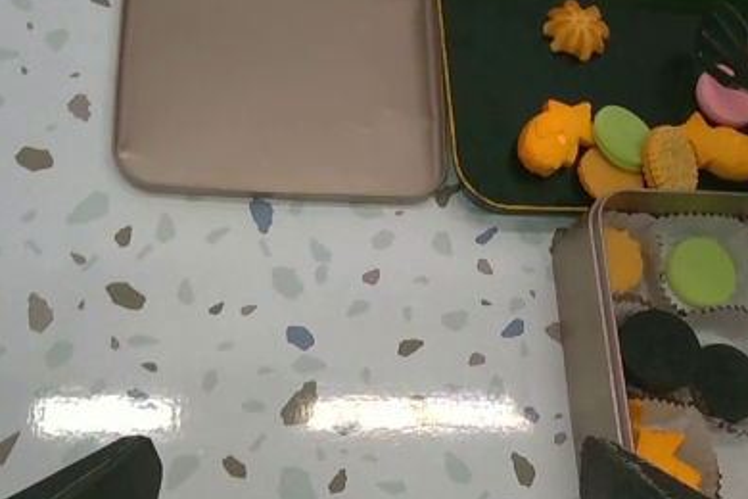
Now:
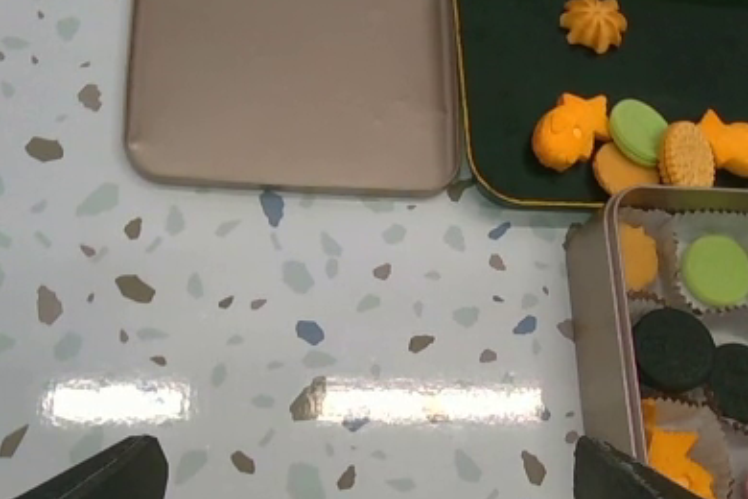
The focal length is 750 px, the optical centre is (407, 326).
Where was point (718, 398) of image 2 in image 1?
[704, 398]
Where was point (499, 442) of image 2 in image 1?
[489, 444]
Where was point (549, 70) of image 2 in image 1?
[533, 77]
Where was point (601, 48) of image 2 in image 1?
[584, 56]
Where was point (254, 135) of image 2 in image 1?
[242, 143]
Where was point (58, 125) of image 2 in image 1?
[48, 135]
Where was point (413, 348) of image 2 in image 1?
[402, 352]
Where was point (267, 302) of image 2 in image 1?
[257, 308]
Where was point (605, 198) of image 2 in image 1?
[589, 202]
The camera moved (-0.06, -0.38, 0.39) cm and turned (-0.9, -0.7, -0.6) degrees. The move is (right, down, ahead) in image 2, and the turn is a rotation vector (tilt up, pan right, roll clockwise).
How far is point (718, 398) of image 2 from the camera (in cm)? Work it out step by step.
Match in image 1: (704, 398)
Lens distortion: small
Without the rotation = (704, 398) rotated by (0.9, 0.7, 0.6) degrees = (714, 390)
Shift in y = 390 − 398 = -8 px, too small to triangulate
Depth ≈ 41.5 cm
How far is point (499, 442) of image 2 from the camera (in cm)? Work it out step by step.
Match in image 1: (489, 444)
Lens distortion: small
Without the rotation = (489, 444) rotated by (0.9, 0.7, 0.6) degrees = (497, 433)
Shift in y = 433 − 442 = -9 px, too small to triangulate
Depth ≈ 40.0 cm
